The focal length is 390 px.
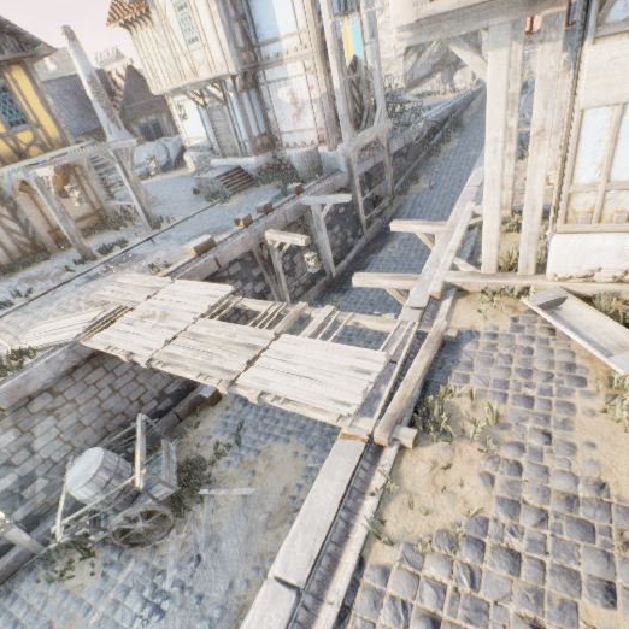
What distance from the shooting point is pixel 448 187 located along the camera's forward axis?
18.0m

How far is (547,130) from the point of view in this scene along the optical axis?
5294mm

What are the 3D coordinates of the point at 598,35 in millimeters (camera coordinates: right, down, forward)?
(3303, -3220, 4613)

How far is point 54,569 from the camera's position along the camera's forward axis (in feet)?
25.2

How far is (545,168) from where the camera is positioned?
18.2 feet

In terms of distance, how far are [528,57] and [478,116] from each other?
14.3 meters

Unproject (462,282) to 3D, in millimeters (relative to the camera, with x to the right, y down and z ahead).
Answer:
(2651, -551, 6881)

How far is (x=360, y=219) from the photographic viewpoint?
16428 mm

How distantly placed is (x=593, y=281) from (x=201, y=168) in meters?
21.3

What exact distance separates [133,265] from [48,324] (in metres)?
3.23

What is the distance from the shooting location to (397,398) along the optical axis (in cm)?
496

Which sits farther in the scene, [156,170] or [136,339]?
[156,170]

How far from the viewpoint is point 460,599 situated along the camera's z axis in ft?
10.3

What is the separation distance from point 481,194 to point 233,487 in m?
9.74

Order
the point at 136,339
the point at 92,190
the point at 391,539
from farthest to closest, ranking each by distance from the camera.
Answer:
the point at 92,190, the point at 136,339, the point at 391,539

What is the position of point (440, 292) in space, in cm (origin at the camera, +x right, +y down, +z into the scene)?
(223, -37, 679)

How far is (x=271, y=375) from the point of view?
5.88 meters

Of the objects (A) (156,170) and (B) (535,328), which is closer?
(B) (535,328)

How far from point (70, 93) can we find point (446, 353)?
1216 inches

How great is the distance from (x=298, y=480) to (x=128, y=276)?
280 inches

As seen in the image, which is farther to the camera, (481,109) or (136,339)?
(481,109)

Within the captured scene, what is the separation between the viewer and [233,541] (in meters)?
7.43

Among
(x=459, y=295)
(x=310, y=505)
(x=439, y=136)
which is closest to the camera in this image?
(x=310, y=505)
